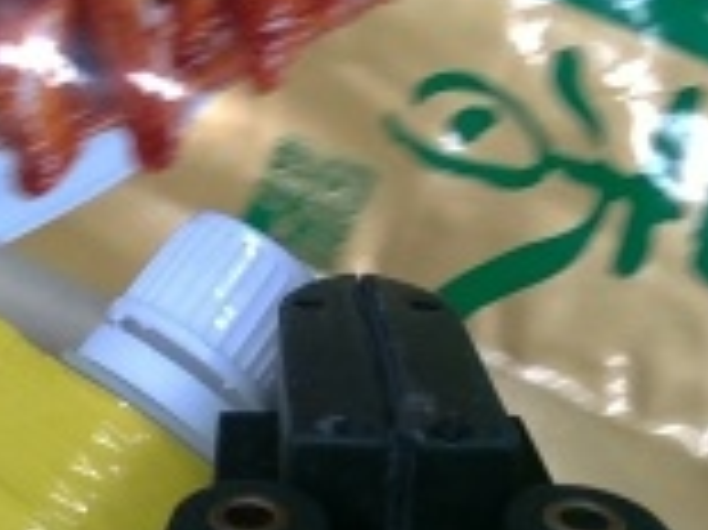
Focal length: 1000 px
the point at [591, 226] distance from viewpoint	12.1 centimetres
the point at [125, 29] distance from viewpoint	13.0 centimetres
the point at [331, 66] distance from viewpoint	12.7 centimetres
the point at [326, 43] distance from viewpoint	12.8 centimetres
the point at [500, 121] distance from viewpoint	12.5 centimetres
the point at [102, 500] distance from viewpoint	8.6 centimetres
